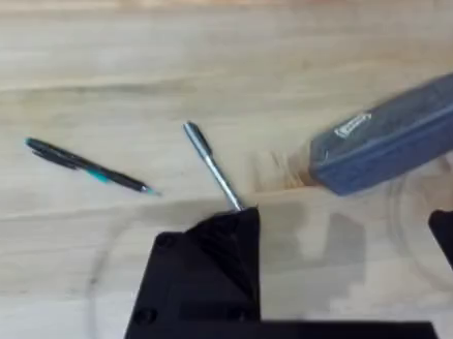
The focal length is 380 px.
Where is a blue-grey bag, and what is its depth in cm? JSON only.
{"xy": [413, 129], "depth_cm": 34.5}
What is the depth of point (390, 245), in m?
0.429
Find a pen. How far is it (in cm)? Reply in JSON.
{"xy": [206, 152], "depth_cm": 41.2}
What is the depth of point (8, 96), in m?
0.403
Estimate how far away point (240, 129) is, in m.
0.426
